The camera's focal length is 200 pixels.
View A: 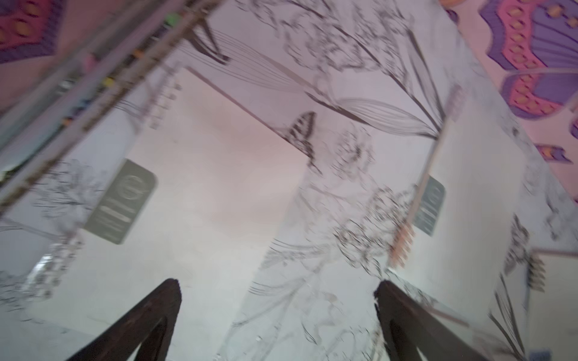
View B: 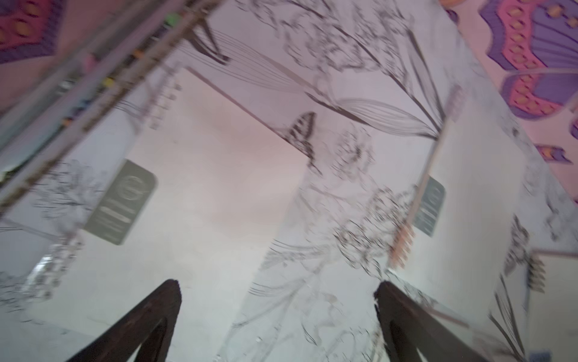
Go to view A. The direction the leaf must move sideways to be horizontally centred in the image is left.
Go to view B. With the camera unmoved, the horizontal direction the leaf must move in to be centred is left.
